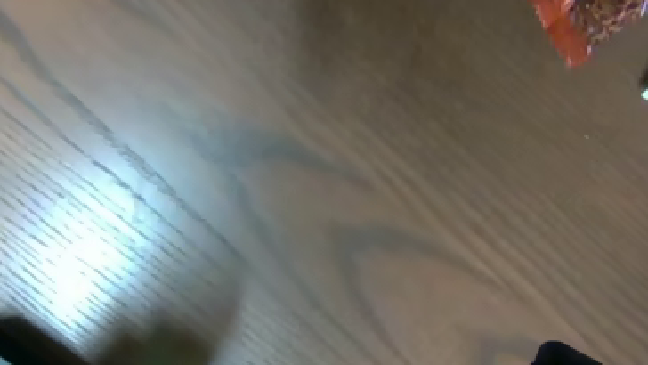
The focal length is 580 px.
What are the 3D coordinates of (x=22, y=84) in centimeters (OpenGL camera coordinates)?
(-17.1, 5.5, -30.6)

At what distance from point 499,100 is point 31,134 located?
0.268 m

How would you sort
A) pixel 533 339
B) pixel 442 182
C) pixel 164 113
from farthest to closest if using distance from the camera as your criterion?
pixel 533 339
pixel 442 182
pixel 164 113

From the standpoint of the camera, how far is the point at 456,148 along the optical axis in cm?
34.4

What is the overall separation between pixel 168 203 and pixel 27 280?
99 mm

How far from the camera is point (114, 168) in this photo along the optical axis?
32.2 cm

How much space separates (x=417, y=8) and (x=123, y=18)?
0.534 ft

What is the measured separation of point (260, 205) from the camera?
337 mm

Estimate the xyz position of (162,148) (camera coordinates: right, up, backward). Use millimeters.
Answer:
(-93, 19, -323)

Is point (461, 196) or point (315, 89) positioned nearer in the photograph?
point (315, 89)

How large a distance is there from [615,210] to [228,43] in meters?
0.246

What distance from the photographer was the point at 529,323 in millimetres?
371

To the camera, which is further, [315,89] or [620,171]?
[620,171]

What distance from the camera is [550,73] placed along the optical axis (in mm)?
343

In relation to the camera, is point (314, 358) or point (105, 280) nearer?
point (105, 280)

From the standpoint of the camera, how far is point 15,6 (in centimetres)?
29.8

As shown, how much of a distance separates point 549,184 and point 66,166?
0.281 metres

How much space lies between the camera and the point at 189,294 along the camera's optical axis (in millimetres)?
342

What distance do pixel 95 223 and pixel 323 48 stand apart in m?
0.166

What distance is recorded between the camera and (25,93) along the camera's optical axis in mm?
308

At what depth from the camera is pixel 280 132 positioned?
33.0 cm

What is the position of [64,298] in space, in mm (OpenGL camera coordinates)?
(-157, -70, -333)

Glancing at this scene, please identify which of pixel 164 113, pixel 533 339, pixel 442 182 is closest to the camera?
pixel 164 113
